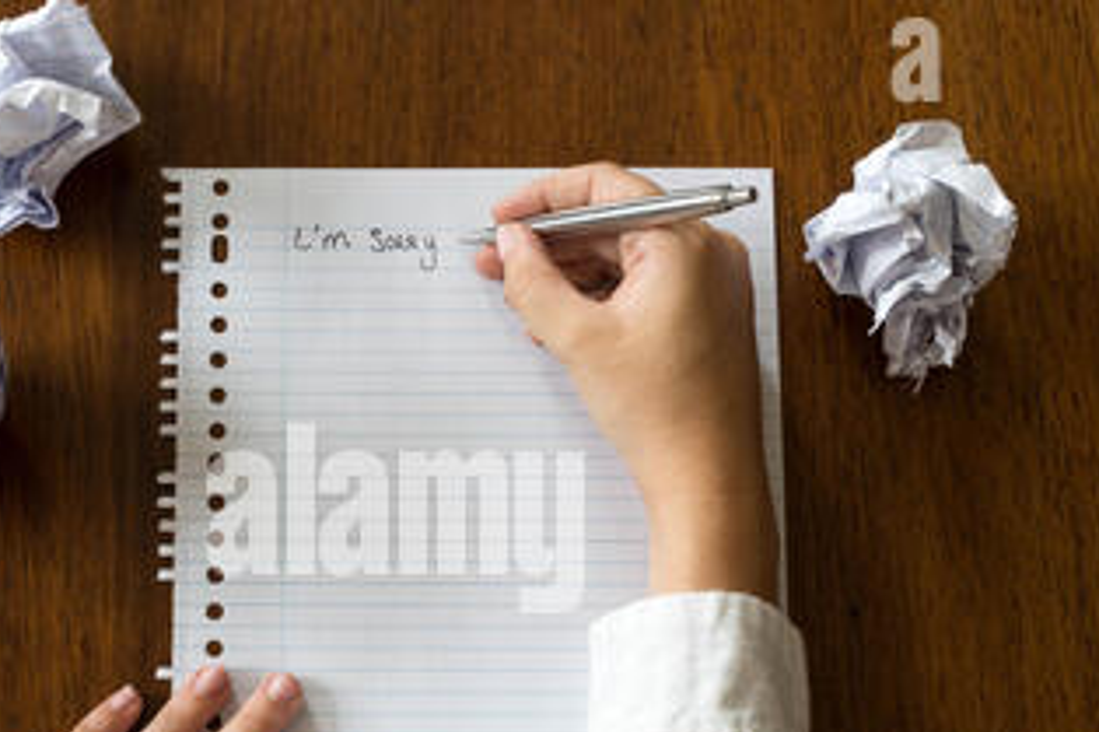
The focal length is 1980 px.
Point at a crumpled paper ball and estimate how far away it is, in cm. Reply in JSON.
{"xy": [915, 243], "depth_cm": 67.5}
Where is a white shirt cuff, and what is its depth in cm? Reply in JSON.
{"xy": [698, 681], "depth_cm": 64.9}
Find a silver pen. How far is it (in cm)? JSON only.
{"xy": [631, 215], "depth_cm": 67.8}
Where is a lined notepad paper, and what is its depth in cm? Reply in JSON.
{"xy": [442, 611], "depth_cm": 69.3}
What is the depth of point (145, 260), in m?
0.711
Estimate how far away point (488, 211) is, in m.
0.714
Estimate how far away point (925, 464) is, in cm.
69.9
